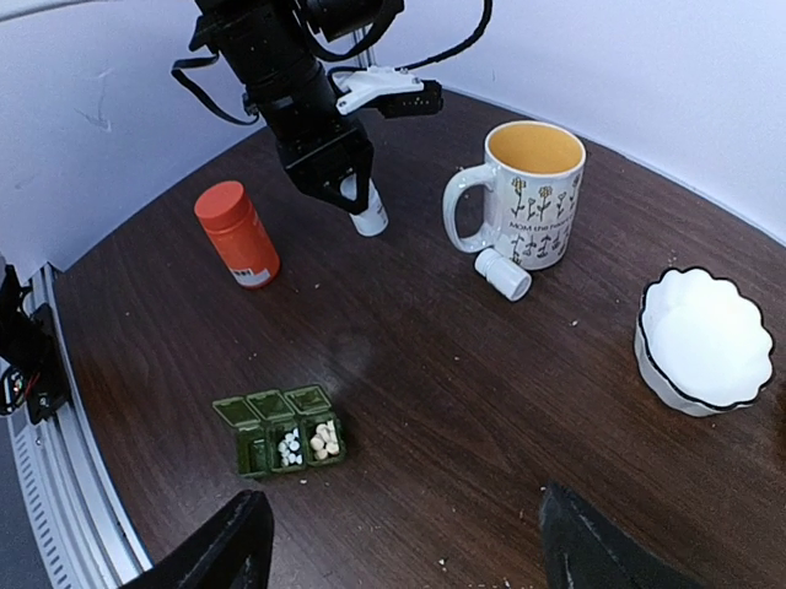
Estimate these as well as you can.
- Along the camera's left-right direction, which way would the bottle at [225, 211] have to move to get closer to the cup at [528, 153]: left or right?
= right
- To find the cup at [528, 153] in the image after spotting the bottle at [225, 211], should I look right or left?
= right
